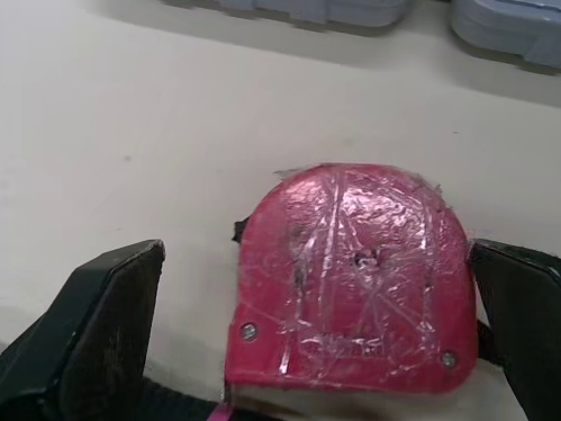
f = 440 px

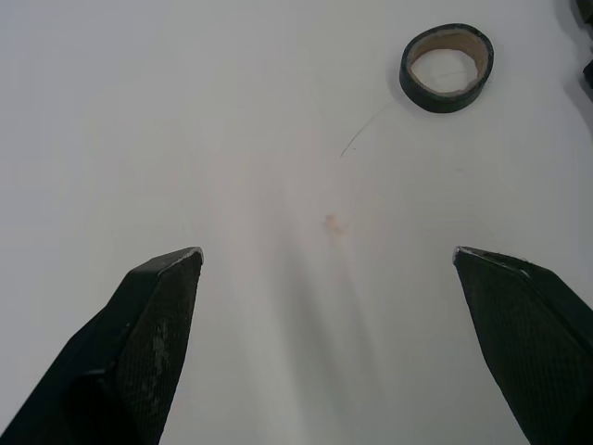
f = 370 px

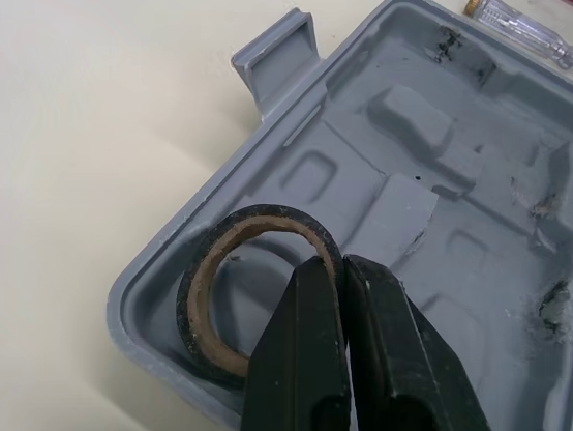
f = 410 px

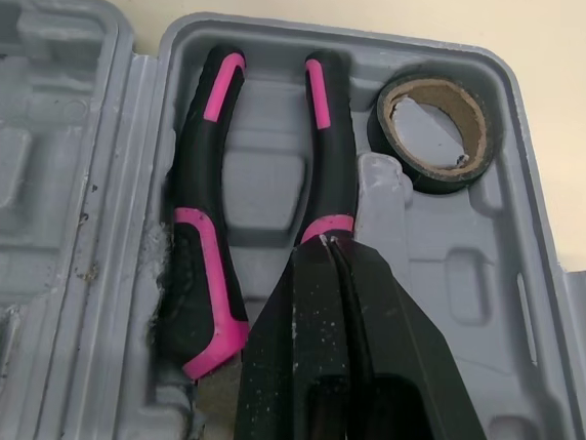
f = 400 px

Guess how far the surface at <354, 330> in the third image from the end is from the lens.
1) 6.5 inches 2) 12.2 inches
1
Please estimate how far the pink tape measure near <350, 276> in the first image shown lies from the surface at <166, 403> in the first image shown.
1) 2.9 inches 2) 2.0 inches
2
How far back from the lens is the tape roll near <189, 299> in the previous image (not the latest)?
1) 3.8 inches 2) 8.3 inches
1
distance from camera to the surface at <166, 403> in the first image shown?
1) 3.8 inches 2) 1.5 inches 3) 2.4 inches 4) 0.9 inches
1
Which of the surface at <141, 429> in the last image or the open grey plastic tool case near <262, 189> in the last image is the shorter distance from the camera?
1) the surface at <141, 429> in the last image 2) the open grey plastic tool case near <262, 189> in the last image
1
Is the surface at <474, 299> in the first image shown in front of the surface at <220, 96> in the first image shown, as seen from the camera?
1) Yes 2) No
1
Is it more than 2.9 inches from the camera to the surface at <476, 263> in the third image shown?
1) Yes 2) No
1
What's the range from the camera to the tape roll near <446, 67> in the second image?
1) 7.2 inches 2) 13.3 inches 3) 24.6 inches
1
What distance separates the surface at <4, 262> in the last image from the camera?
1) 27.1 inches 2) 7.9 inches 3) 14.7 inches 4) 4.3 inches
4
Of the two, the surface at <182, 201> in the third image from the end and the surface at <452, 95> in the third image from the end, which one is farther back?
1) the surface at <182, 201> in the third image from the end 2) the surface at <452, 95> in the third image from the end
1
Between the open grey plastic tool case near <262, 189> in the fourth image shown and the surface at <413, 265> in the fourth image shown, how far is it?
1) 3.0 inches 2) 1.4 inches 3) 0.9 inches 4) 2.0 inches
4
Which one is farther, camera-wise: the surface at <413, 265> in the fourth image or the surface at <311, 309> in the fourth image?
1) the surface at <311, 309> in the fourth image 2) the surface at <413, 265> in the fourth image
2
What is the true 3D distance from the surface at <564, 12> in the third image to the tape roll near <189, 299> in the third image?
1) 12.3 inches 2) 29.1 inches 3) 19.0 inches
1
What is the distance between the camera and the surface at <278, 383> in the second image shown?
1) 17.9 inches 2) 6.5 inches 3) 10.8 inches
2
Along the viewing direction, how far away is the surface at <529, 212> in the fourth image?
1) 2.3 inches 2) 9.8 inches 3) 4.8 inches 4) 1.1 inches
3
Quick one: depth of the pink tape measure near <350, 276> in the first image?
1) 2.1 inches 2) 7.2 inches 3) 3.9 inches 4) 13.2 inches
3
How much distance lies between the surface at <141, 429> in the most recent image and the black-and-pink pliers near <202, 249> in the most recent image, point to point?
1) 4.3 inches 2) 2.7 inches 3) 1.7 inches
3
